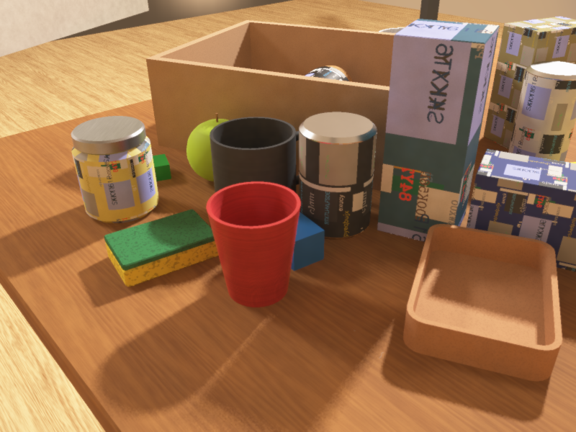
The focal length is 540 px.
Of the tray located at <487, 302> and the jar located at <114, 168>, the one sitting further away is the jar.
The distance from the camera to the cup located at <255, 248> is 0.414 m.
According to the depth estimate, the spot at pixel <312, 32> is 0.838 m from the camera.
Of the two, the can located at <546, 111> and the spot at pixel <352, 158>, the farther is the can located at <546, 111>.
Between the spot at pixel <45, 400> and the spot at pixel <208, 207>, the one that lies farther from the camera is the spot at pixel <45, 400>.
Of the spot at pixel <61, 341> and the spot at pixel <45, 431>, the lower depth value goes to the spot at pixel <61, 341>.
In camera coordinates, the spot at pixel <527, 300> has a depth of 0.455 m.
